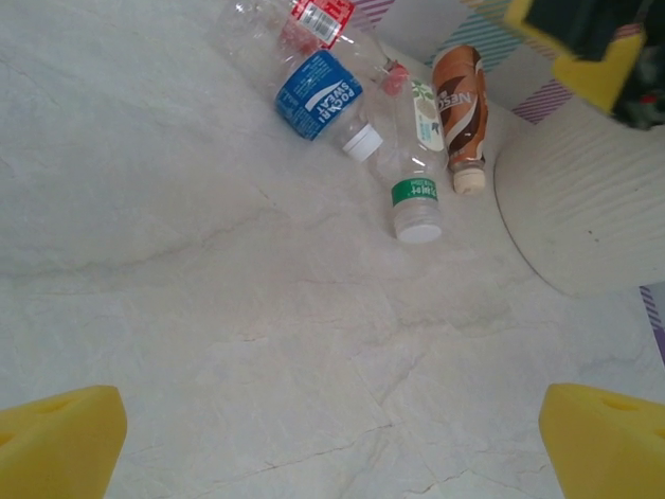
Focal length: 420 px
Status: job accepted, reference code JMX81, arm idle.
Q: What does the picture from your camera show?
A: It shows several plastic bottles lying together on a pale, marble-patterned surface beside a large whitish rounded object, with yellow gripper parts at the edges.
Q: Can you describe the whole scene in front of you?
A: Plastic bottles, mostly clear with different coloured labels and one in a brown wrapper, lie near the top of a pale surface with grey veins. A whitish rounded object sits to the right of them, and colourful striped patterns show behind. Yellow parts of the gripper reach into the lower corners, and a yellow and black part is at the upper right.
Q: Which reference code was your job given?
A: JMX81
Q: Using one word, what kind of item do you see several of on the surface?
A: Bottles
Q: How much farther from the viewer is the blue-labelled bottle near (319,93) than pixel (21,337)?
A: 10.7 cm
